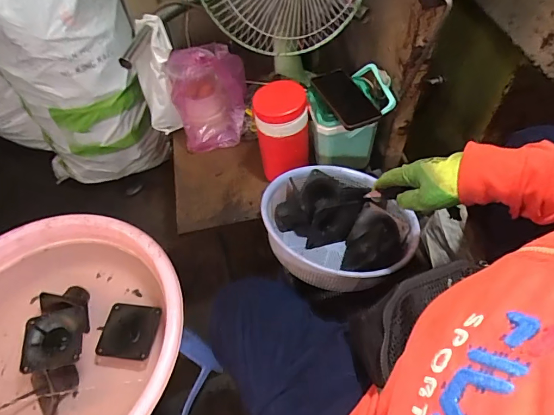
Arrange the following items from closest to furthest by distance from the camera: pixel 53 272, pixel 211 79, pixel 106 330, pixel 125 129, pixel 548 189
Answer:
pixel 548 189, pixel 106 330, pixel 53 272, pixel 211 79, pixel 125 129

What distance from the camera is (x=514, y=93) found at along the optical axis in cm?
78.9

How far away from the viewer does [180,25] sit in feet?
3.493

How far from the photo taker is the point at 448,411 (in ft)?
0.574

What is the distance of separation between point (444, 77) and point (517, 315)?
27.77 inches

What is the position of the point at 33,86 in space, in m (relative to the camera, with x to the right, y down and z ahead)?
(-0.663, -0.330, 1.103)

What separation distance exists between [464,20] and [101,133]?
3.493 feet

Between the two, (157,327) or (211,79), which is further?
(211,79)

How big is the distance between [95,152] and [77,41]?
0.400 metres

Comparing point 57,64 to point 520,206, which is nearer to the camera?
point 520,206

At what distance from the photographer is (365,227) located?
72.0cm

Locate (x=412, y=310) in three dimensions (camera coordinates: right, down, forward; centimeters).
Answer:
(13.2, 10.1, 39.5)

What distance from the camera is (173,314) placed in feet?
2.071

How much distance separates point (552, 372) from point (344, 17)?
32.67 inches

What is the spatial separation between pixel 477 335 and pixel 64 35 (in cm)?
116.6

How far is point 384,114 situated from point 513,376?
0.670m

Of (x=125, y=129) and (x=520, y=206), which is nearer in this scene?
(x=520, y=206)

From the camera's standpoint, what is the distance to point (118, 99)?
1.173 m

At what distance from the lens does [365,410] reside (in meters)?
0.388

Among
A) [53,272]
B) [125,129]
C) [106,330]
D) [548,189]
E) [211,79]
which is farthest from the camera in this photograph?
[125,129]

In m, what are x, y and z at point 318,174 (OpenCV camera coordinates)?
(0.078, -0.062, 0.764)

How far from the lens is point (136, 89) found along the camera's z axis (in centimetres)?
115.2

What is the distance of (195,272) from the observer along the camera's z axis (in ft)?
4.594
